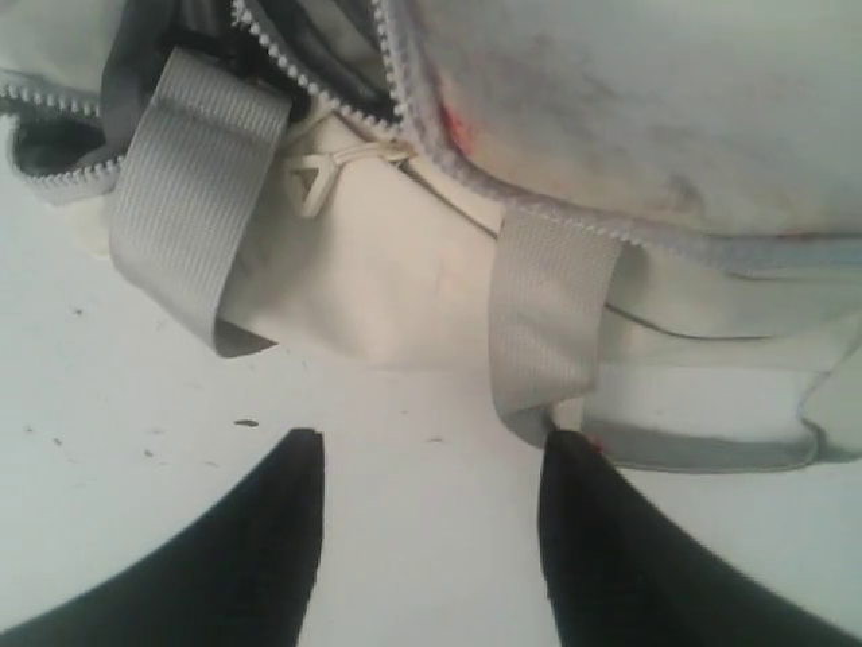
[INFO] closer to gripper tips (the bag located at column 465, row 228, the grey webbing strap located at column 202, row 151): the bag
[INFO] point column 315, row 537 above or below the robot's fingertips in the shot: below
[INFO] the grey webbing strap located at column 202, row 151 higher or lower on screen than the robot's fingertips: higher
